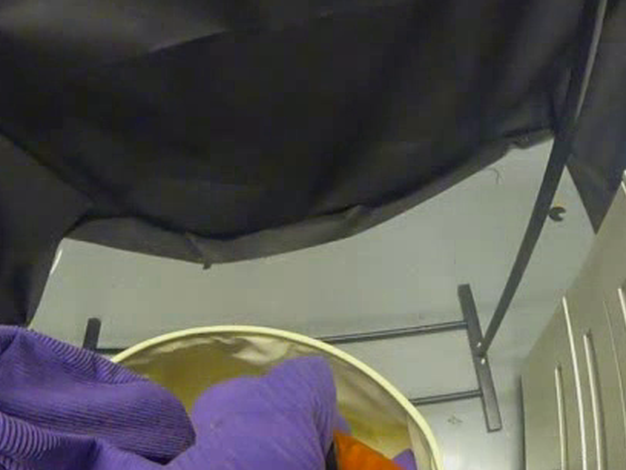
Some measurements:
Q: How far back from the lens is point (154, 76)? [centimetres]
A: 78.8
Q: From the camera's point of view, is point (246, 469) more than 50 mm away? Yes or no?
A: Yes.
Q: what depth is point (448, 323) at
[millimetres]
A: 921
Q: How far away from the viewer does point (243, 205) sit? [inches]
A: 40.4
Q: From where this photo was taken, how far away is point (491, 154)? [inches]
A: 38.9
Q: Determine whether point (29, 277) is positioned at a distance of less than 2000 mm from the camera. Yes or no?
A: Yes.
